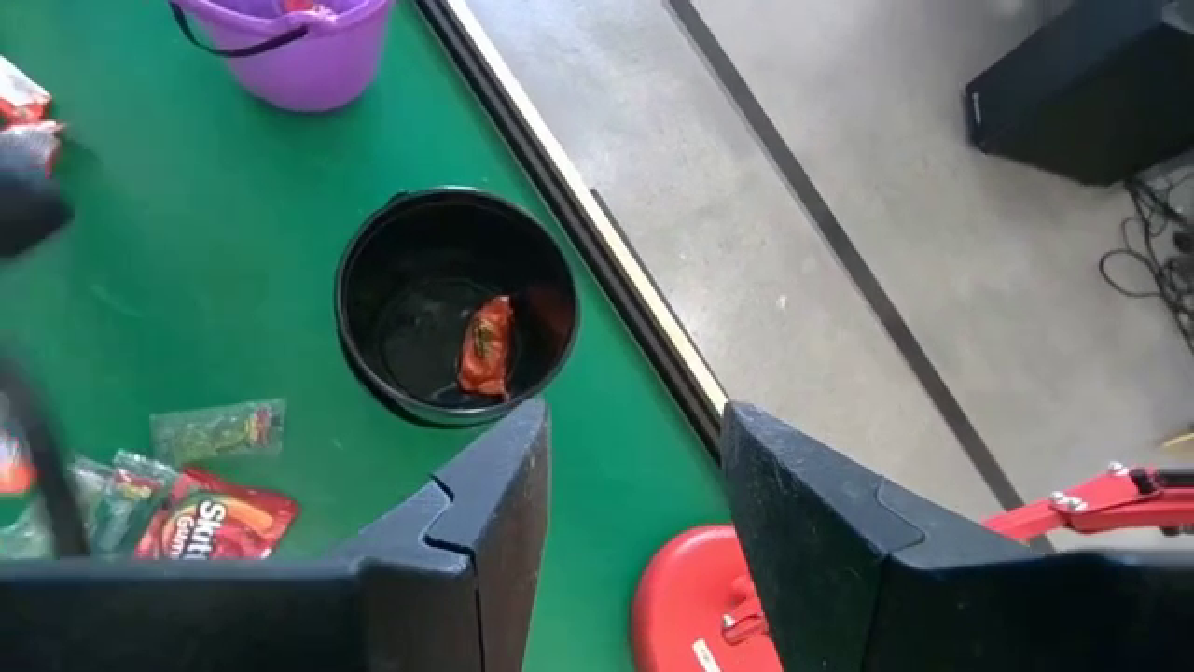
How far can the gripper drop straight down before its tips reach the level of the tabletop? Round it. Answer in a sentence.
The drop is 15 inches.
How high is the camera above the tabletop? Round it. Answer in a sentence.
The camera is at 19 inches.
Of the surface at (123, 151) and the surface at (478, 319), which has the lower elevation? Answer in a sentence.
The surface at (123, 151) is lower.
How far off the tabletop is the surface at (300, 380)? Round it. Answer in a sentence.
It's 0 inches up.
